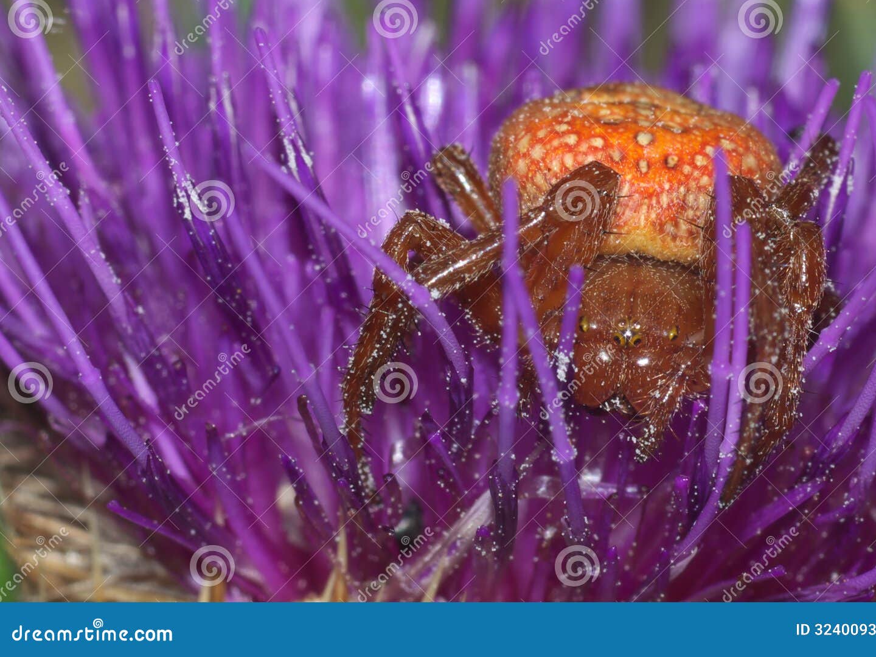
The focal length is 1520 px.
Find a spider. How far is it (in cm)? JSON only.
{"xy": [628, 254], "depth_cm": 4.4}
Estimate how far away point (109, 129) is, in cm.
5.1
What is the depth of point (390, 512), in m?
0.04
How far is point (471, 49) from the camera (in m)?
0.06
